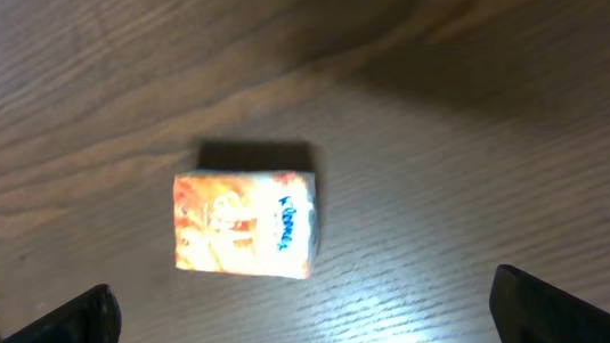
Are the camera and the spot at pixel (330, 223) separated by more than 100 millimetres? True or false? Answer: True
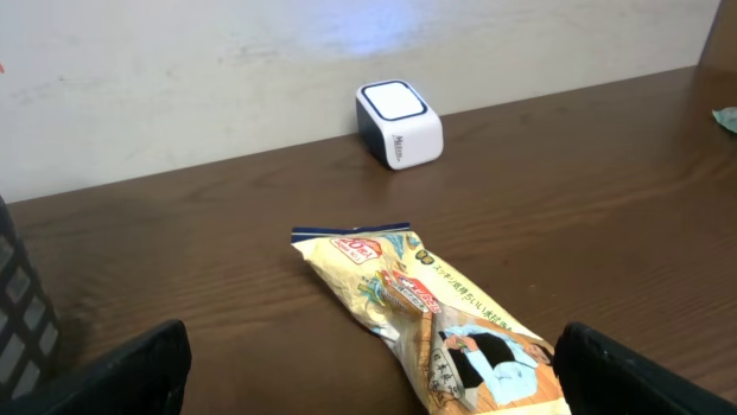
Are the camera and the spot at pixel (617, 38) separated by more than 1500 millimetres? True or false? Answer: False
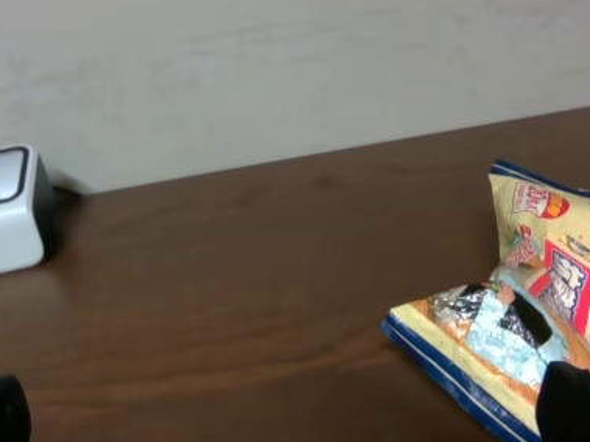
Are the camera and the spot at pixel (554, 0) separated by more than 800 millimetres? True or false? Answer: False
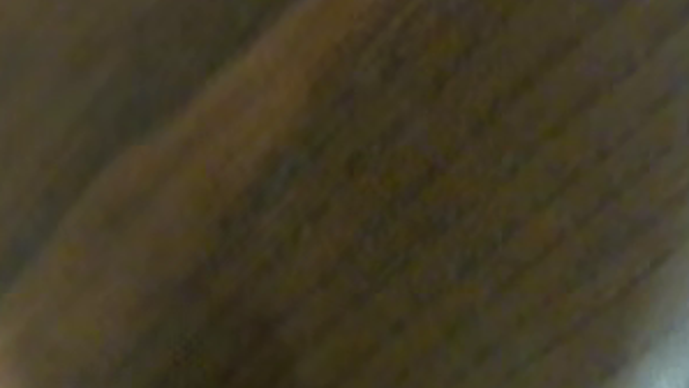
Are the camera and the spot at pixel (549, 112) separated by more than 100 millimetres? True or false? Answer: False
